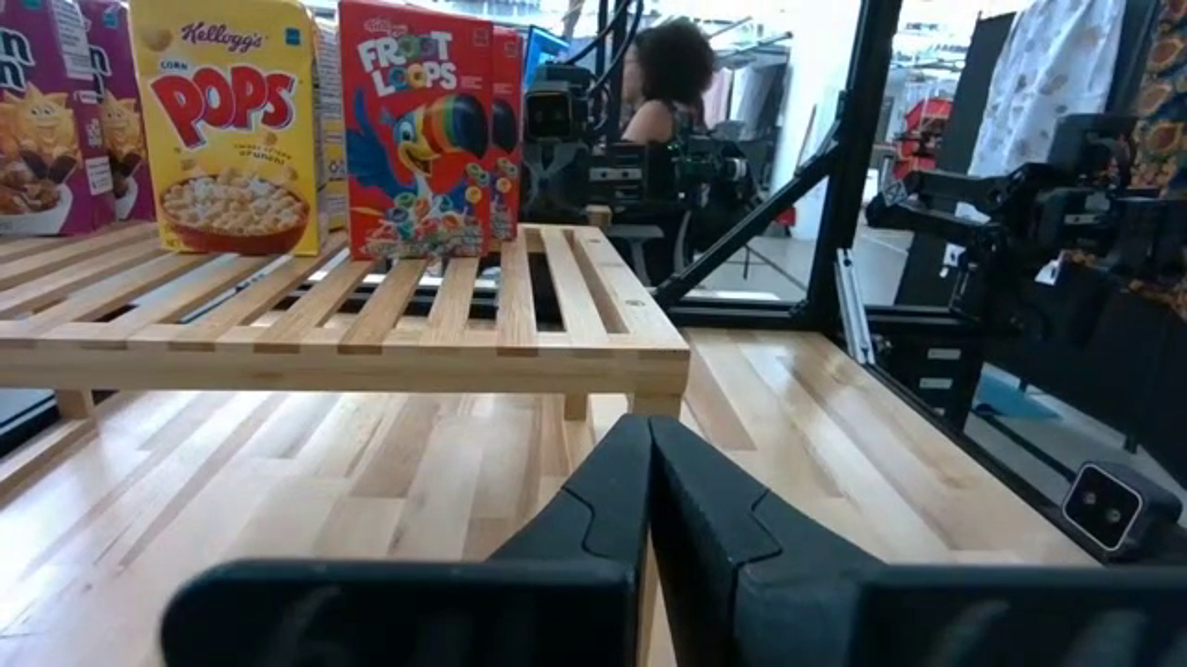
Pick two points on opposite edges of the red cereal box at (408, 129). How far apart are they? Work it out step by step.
Physical span ≈ 6.9 cm
Edges: (347, 129), (488, 129)
Span in pixels = 488 − 347 = 141 px
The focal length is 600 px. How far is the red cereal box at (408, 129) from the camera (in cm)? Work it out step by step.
Depth = focal length × physical span ÷ span in pixels = 600 × 6.9 ÷ 141 = 29.4 cm
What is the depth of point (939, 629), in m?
0.036
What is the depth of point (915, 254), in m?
3.748
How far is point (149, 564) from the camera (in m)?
0.330
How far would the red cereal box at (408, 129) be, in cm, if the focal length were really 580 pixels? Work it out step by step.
Depth = focal length × physical span ÷ span in pixels = 580 × 6.9 ÷ 141 = 28.4 cm
